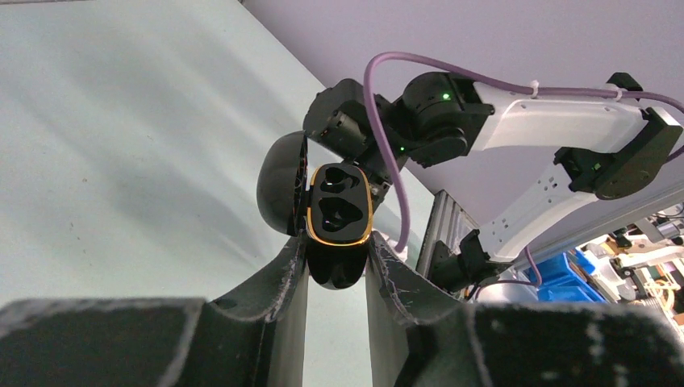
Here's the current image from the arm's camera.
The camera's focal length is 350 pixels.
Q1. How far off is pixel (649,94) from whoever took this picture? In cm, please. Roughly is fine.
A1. 39 centimeters.

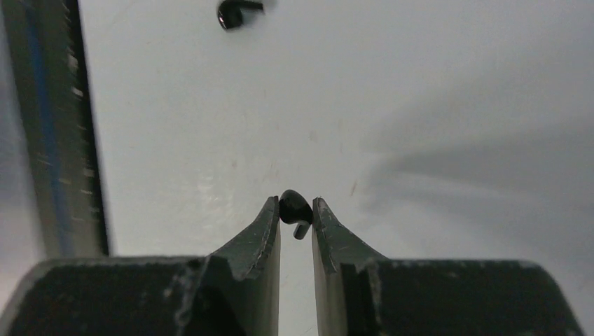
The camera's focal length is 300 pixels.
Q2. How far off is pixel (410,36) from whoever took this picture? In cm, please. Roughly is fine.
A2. 14 centimeters.

